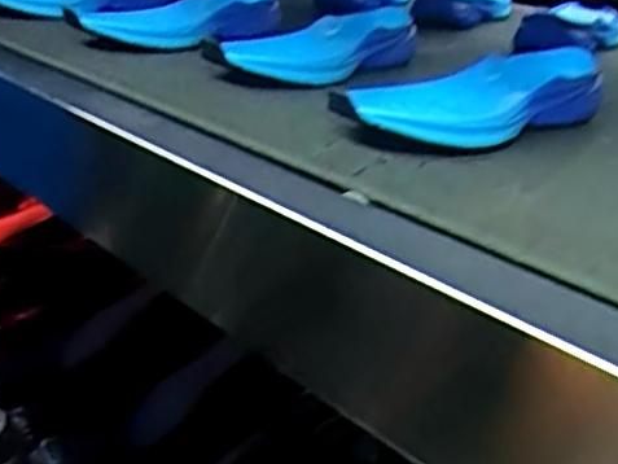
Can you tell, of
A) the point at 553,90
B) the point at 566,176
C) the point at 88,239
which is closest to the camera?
the point at 566,176

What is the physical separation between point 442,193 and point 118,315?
777 millimetres

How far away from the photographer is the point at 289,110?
0.579 metres

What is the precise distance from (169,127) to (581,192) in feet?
0.867

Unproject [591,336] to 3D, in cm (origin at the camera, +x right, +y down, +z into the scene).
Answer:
(10.6, 3.9, 28.7)

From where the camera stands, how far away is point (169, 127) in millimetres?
510

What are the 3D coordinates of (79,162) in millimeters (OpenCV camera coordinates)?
(-249, -75, 830)

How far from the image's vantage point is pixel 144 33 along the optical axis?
729 mm

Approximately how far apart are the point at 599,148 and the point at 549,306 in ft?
0.867

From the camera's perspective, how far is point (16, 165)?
0.805m

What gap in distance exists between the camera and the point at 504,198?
432 mm

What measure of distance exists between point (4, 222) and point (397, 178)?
1.069 meters

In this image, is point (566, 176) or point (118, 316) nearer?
point (566, 176)

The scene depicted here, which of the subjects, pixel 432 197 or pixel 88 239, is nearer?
pixel 432 197

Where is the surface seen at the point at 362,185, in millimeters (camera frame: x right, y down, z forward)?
(30, -26, 438)

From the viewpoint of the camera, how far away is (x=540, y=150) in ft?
1.711

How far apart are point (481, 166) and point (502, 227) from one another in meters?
0.099

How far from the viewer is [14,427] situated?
51.8 centimetres

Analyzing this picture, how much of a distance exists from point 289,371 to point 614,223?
54.4cm

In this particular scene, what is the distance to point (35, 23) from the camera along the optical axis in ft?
2.754

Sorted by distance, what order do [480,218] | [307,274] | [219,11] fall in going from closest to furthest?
[480,218], [219,11], [307,274]

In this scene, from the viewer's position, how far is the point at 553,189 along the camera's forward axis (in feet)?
1.482
